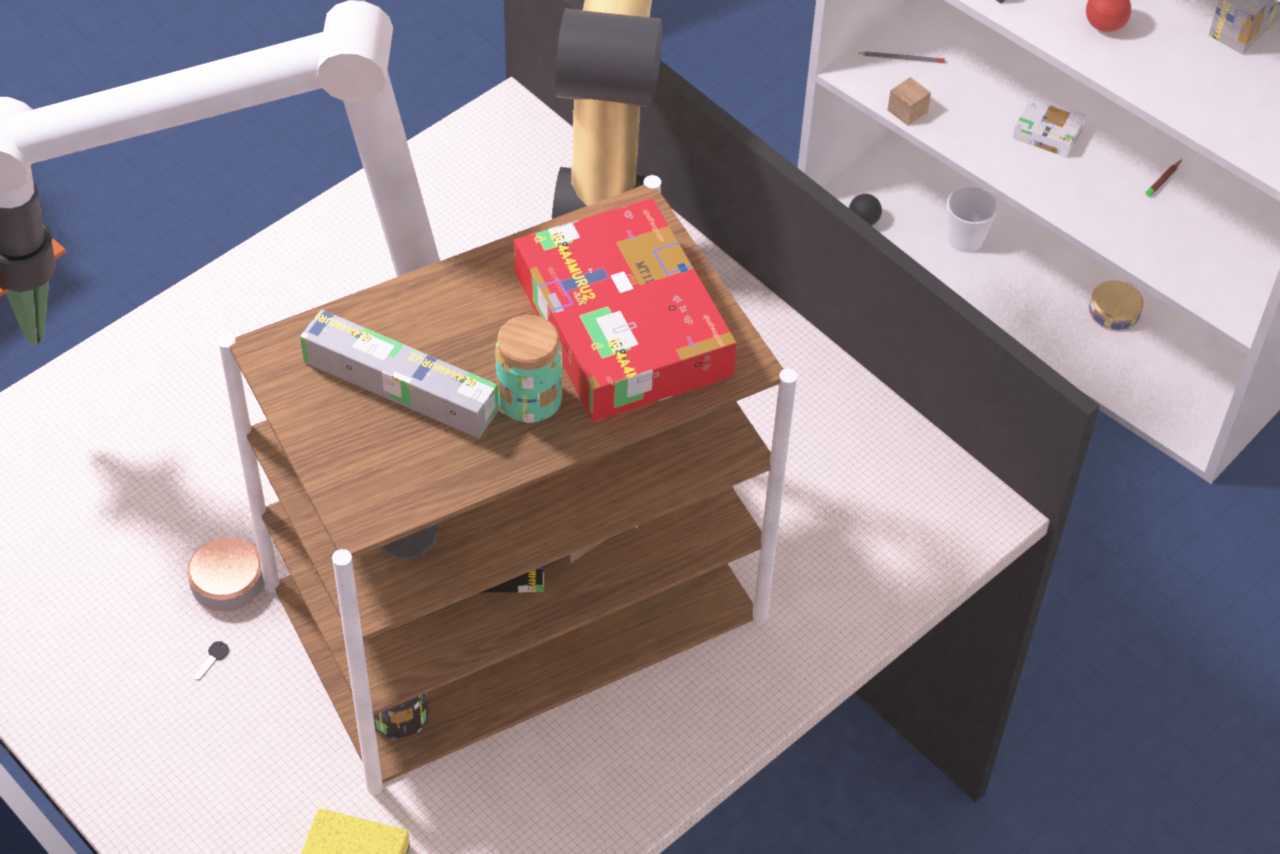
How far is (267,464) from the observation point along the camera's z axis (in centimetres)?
245.3

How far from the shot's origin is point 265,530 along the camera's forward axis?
103.16 inches

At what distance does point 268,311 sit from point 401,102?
4.152ft

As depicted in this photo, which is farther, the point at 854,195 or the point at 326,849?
the point at 854,195

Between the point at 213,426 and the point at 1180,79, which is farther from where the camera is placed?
the point at 1180,79

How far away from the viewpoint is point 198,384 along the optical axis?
289.7 centimetres

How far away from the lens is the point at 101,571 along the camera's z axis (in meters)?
2.73

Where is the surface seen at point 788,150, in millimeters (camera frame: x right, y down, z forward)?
(258, -481, 4111)

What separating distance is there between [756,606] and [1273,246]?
130.1 cm

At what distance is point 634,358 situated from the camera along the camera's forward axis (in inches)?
90.17

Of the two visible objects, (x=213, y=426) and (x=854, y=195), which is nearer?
(x=213, y=426)

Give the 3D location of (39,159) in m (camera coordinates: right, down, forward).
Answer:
(-0.622, -0.277, 2.447)

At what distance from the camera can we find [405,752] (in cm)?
259.0

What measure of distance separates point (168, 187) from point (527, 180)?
3.706ft

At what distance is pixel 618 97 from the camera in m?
2.78

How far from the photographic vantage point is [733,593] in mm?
2723

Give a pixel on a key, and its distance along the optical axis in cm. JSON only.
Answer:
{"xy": [214, 655], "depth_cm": 266.4}

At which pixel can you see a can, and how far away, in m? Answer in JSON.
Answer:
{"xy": [225, 574], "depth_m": 2.691}

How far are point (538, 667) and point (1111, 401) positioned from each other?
145.0 cm
